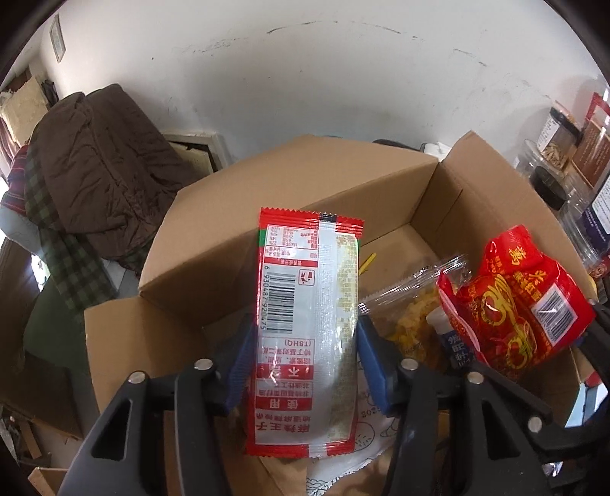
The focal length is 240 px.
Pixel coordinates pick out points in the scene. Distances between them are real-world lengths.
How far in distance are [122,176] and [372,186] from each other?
21.65 inches

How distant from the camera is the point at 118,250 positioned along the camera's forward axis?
1.378ft

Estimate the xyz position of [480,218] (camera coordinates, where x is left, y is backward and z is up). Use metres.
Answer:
(-0.132, -0.139, 0.030)

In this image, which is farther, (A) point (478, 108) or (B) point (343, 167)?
(A) point (478, 108)

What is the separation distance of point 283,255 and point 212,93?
55.2 cm

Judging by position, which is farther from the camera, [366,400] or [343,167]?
[343,167]

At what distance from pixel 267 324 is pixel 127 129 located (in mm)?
604

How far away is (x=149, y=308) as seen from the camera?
0.11m

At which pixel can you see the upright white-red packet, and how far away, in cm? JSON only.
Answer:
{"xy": [309, 305], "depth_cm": 11.1}

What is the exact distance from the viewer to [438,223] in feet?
0.60

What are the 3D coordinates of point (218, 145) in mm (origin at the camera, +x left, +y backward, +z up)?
(244, -579, 320)

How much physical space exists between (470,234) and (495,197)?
0.04 metres

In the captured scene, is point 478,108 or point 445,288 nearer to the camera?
point 445,288

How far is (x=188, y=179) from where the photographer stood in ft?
1.87

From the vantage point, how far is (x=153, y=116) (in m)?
0.59

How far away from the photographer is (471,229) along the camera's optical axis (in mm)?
151

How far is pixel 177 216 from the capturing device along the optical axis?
7.49 inches

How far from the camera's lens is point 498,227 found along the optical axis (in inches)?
4.94
